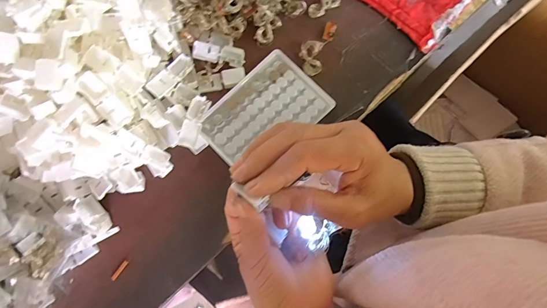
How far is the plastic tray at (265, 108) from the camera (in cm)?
37.1
